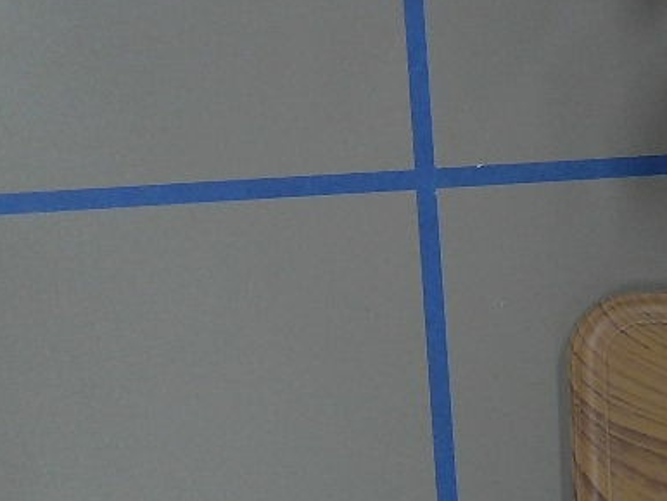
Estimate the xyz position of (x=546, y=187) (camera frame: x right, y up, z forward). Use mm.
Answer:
(106, 32, 393)

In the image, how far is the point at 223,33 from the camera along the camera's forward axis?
399mm

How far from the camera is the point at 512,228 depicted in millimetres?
393

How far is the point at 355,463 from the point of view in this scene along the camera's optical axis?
39.3 centimetres

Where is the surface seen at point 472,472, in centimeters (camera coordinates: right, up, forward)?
(6.9, -11.0, 39.1)

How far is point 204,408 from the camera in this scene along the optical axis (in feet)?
1.30

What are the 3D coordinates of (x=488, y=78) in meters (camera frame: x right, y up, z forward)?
(0.077, 0.086, 0.395)

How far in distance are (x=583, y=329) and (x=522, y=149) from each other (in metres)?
0.09

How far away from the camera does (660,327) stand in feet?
1.23

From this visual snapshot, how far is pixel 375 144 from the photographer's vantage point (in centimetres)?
39.6

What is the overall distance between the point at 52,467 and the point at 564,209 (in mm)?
279

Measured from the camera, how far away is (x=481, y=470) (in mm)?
391

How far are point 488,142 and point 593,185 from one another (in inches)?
2.25

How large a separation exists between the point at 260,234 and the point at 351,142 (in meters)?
0.06

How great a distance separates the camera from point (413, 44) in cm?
39.6

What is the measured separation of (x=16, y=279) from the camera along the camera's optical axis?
15.76 inches

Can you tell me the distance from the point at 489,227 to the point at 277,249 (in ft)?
0.35

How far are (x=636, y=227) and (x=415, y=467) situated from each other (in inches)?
6.40
